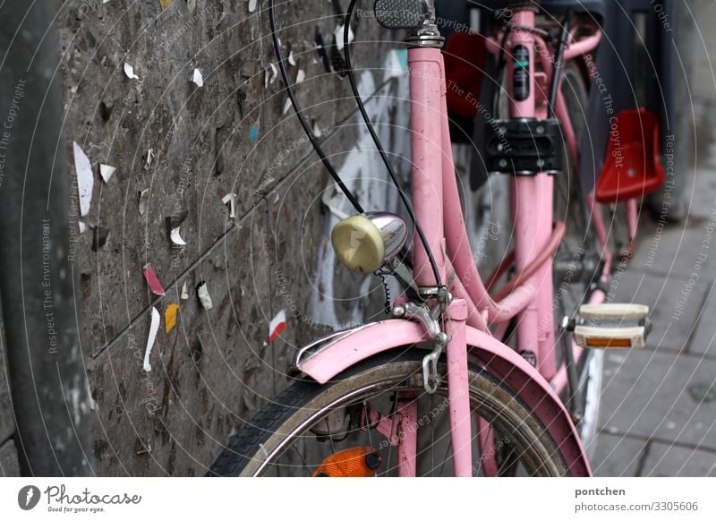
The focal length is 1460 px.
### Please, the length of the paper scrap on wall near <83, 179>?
Around 0.07 m, longest side.

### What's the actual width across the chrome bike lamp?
I'd say 0.06 m.

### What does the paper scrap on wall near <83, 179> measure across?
Approximately 0.02 m.

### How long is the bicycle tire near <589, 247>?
Roughly 0.68 m.

